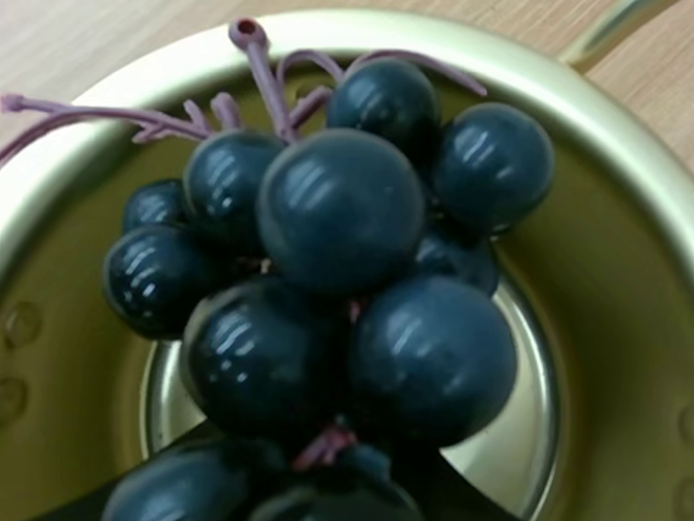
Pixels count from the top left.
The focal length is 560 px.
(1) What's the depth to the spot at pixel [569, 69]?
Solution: 11 centimetres.
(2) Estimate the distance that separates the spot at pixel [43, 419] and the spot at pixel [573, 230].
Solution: 13 centimetres.
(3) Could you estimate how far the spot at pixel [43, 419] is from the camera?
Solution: 13 centimetres.
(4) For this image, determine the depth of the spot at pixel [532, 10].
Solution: 19 centimetres.
